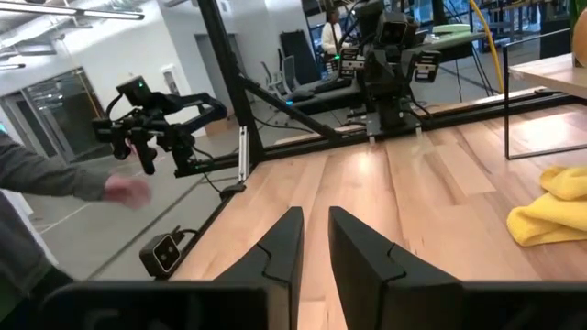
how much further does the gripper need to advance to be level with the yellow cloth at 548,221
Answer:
0.172m
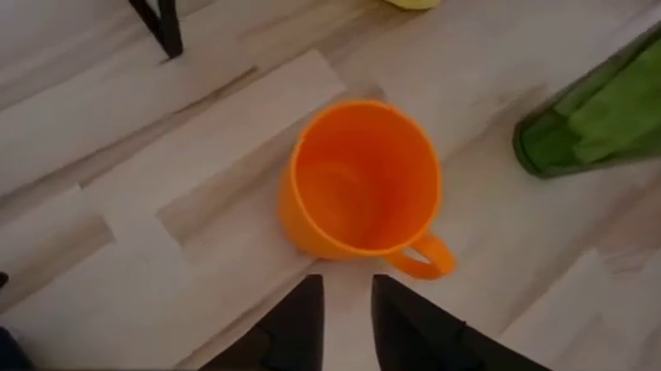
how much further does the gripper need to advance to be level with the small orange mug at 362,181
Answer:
0.197m
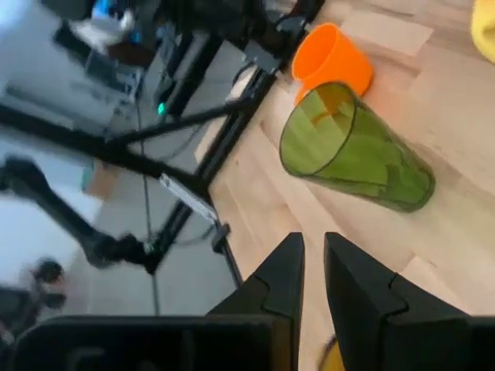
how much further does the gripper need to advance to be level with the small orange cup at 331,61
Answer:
0.366m
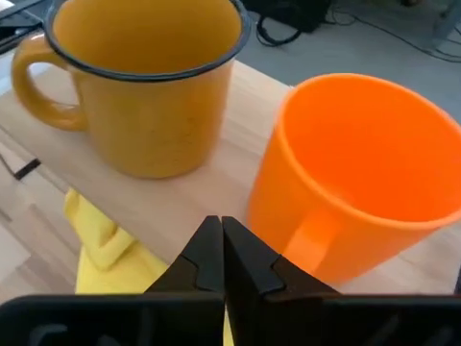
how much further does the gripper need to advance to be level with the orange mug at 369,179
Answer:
0.080m
